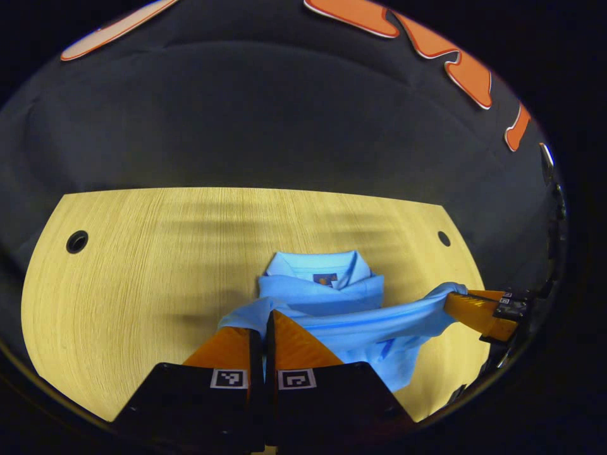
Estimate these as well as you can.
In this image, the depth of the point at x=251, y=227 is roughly 34.3 cm.
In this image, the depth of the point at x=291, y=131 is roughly 29.9 cm.
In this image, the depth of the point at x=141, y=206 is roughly 29.9 cm.
